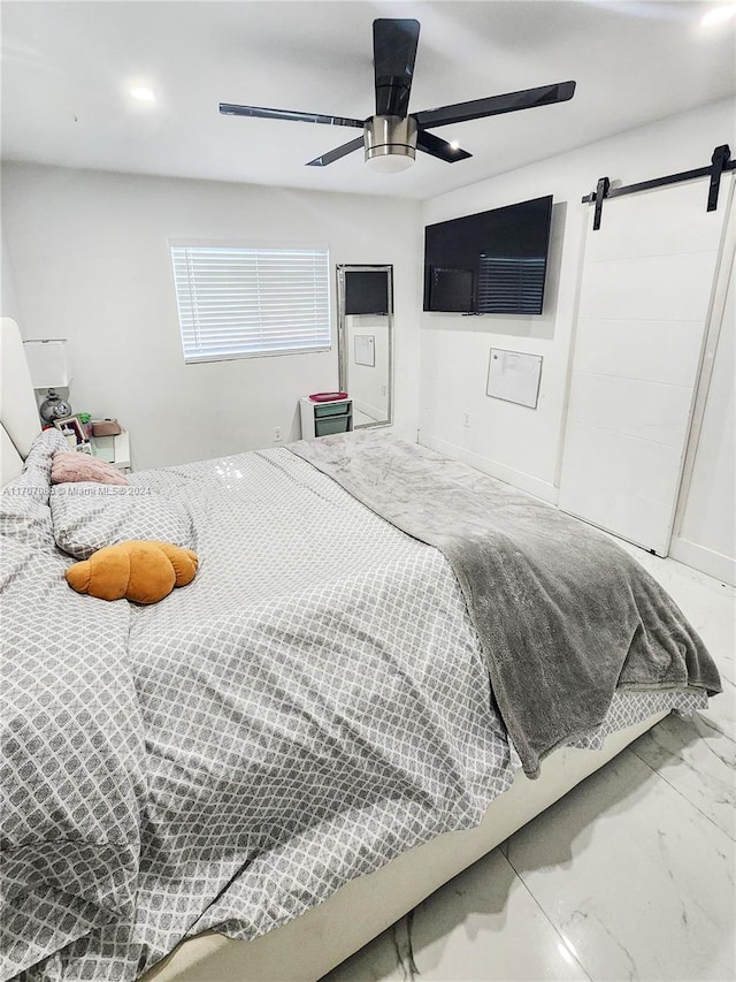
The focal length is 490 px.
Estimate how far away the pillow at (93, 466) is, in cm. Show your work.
Endpoints: (50, 476), (125, 477)
Real size ≈ 30.5 cm
Size in pixels = sqrt((125 - 50)^2 + (477 - 476)^2) = 75 px
Distance from the camera = focal length * real size / size in pixels = 490 * 30.5 / 75 = 199.3 cm
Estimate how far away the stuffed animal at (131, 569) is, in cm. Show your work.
Endpoints: (67, 569), (195, 577)
Real size ≈ 35.4 cm
Size in pixels = sqrt((195 - 67)^2 + (577 - 569)^2) = 128 px
Distance from the camera = focal length * real size / size in pixels = 490 * 35.4 / 128 = 135.5 cm
